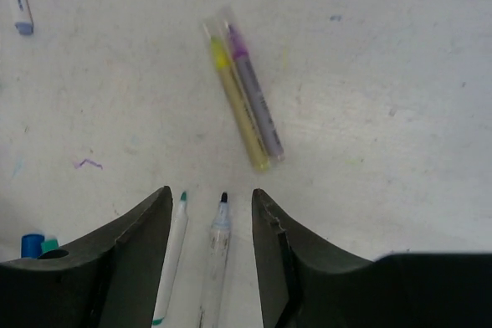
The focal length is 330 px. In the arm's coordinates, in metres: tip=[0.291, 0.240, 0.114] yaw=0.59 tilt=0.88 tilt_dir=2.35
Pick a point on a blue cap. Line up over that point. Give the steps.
Blue cap: pixel (32, 249)
Where the gripper would land: (247, 178)
Gap right in the picture ≈ -0.182 m
Gap up in the picture ≈ -0.066 m
Picture right, in the arm's axes = (cos(yaw), sin(yaw)) = (cos(0.59), sin(0.59)) = (0.831, 0.556)
Picture up, in the arm's axes = (-sin(yaw), cos(yaw)) = (-0.556, 0.831)
Move = gap right · picture right + gap up · picture up = -0.182 · (0.831, 0.556) + (-0.066) · (-0.556, 0.831) = (-0.115, -0.156) m
New position = tip + move = (0.291, 0.240) + (-0.115, -0.156) = (0.176, 0.084) m
Length of the move = √((-0.115)² + (-0.156)²) = 0.194 m
Already lined up (within 0.02 m)? 0.194 ≥ 0.02, so no
